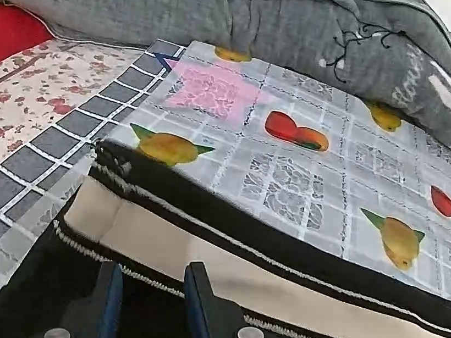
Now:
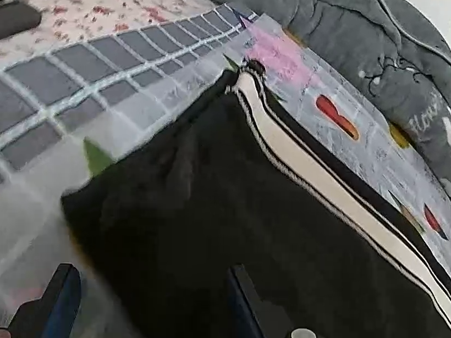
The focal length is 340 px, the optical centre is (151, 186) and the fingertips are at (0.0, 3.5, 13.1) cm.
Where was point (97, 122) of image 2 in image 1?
out of view
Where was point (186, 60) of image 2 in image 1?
[81, 155]
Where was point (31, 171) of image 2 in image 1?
out of view
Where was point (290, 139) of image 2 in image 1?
[179, 227]
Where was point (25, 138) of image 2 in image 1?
out of view
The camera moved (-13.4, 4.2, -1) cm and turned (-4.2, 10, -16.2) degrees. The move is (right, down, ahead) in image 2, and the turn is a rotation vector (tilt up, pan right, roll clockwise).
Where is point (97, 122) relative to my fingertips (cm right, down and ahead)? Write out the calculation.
Match in image 1: out of view, so can't triangulate
Depth by eye ≈ 17.8 cm
Right of the camera = (x - centre x) × depth / focal length = (97 - 151) × 17.8 / 340 = -2.8 cm
Down from the camera = (y - centre y) × depth / focal length = (122 - 186) × 17.8 / 340 = -3.4 cm
From the fingertips = (right, down, depth) - fingertips = (-2.8, -3.4, 17.8) - (0.0, 3.5, 13.1) = (-2.8, -6.9, 4.7) cm
Would closing now pinch that exact spot? no
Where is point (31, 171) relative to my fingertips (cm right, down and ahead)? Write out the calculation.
Match in image 1: out of view, so can't triangulate
Depth by eye ≈ 14.2 cm
Right of the camera ≈ -5.3 cm
Down from the camera ≈ -0.7 cm
From the fingertips = (right, down, depth) - fingertips = (-5.3, -0.7, 14.2) - (0.0, 3.5, 13.1) = (-5.3, -4.2, 1.1) cm
Would closing now pinch that exact spot? no
